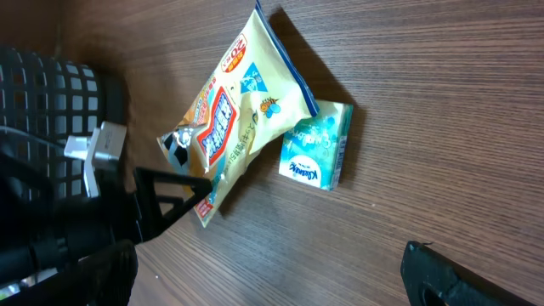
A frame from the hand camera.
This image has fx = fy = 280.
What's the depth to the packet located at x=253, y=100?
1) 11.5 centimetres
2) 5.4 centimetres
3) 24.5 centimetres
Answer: 3)
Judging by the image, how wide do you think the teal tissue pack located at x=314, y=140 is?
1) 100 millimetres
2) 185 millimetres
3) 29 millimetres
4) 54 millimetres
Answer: 4)
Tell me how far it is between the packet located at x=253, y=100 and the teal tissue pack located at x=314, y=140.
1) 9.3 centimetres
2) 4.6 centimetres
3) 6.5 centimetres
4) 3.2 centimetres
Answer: 3)
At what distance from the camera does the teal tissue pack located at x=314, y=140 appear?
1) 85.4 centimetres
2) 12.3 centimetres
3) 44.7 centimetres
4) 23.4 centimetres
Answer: 4)
